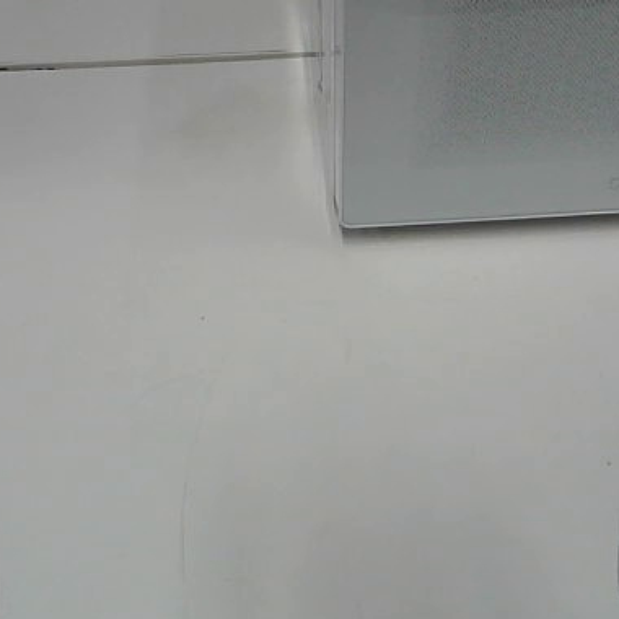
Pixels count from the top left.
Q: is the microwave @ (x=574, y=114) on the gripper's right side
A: Yes.
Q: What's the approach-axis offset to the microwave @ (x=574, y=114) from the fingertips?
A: 39.4 centimeters from the fingertips.
